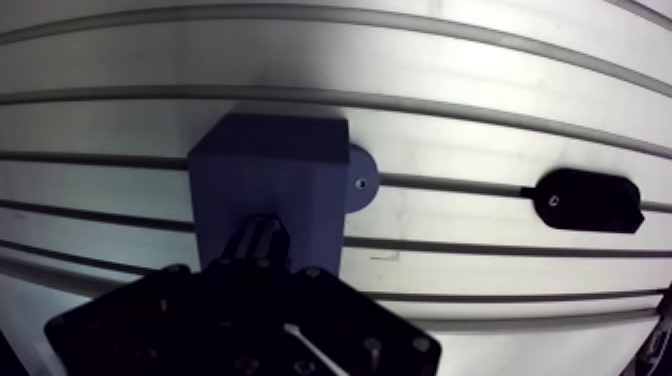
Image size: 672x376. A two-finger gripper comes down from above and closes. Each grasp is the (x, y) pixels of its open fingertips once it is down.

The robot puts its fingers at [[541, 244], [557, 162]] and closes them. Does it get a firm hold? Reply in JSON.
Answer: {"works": false, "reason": "slips"}

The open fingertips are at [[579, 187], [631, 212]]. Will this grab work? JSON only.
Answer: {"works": false, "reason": "slips"}

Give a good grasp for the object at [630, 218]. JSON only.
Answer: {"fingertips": [[585, 246], [608, 151]]}

